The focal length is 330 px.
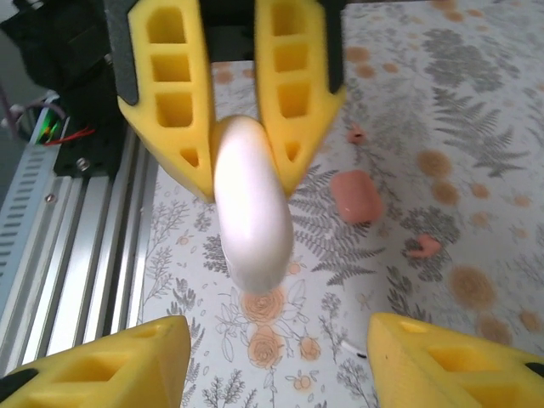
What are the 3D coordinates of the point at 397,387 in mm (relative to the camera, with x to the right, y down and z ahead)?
(27, 41, 73)

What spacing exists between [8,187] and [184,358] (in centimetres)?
40.1

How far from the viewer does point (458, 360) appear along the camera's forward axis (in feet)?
0.236

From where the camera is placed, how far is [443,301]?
0.992ft

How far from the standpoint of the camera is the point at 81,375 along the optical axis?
2.65 inches

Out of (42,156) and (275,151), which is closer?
(275,151)

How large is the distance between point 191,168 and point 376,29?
21.32 inches

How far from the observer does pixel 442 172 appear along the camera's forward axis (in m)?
0.379

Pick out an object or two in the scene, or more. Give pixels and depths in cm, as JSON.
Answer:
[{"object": "loose case", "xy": [357, 195], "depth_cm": 33.9}, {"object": "table", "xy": [476, 102], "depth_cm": 44.0}]

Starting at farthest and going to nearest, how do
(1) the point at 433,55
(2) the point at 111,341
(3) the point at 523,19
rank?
(3) the point at 523,19
(1) the point at 433,55
(2) the point at 111,341

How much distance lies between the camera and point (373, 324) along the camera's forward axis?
0.291 ft

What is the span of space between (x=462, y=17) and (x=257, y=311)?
57.9 cm

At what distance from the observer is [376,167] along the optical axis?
38.3cm

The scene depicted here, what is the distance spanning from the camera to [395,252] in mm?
328

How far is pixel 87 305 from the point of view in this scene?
0.308 meters

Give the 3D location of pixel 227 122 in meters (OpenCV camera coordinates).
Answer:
(-0.015, -0.027, 0.109)

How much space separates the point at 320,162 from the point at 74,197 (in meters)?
0.280

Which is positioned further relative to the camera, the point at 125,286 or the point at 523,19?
the point at 523,19
